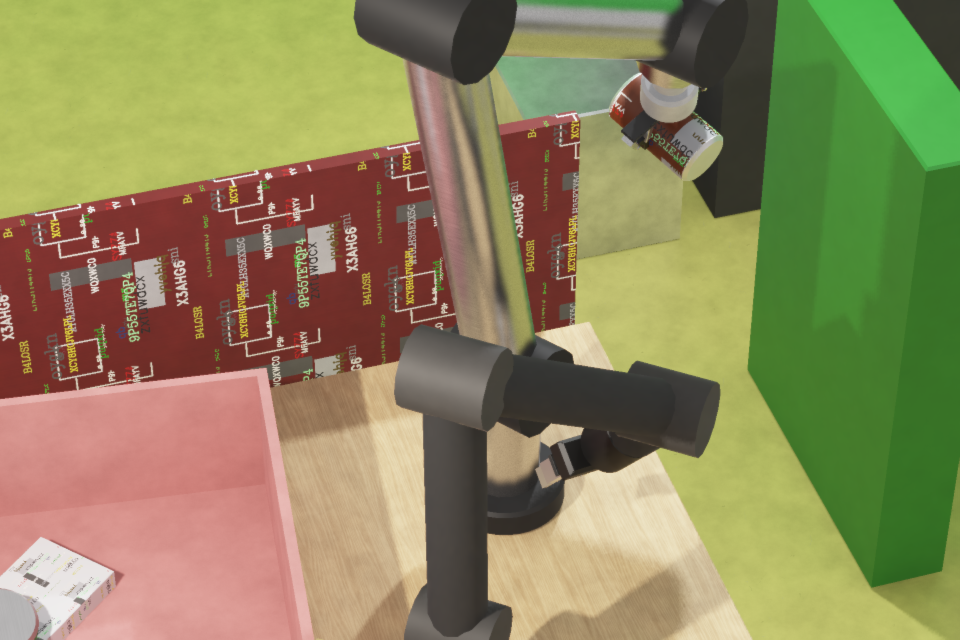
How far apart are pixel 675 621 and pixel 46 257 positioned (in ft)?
2.72

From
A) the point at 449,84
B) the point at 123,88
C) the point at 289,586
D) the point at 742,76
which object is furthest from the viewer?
the point at 123,88

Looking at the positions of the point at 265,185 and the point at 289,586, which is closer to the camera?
the point at 289,586

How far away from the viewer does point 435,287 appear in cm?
340.2

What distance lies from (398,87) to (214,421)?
7.541ft

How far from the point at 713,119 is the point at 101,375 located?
186.0cm

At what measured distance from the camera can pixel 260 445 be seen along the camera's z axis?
3.14 m

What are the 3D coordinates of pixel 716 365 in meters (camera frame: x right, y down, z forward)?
(0.401, 0.077, 4.738)

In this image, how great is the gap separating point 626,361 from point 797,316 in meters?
0.42

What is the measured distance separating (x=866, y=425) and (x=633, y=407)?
61.53 inches

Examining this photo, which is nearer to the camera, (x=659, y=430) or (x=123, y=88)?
(x=659, y=430)

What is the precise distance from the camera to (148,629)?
9.898 ft

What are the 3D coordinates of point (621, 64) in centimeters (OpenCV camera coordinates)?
(24.5, -44.3, 484.2)

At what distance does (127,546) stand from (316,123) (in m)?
2.23

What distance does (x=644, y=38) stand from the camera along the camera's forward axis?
283.1 centimetres

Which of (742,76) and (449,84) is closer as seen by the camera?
(449,84)

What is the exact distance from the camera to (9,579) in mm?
3038

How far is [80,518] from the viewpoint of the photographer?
3.14 meters

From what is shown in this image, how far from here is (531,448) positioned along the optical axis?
3.09m

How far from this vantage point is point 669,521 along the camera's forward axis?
10.312 feet

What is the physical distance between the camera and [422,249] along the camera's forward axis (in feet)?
11.01

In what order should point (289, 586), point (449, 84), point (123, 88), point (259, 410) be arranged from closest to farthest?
point (449, 84)
point (289, 586)
point (259, 410)
point (123, 88)

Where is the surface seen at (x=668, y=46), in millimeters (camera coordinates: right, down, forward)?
(194, -281, 2874)
